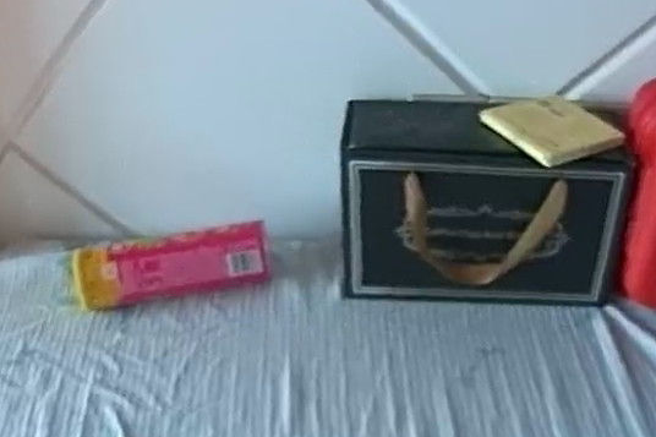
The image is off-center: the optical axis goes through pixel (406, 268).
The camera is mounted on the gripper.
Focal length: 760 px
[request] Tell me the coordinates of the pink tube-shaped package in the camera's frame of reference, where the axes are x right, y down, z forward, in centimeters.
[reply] (-23.9, -2.2, 77.3)
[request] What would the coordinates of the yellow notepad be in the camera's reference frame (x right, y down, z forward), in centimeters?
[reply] (15.1, -15.3, 71.3)
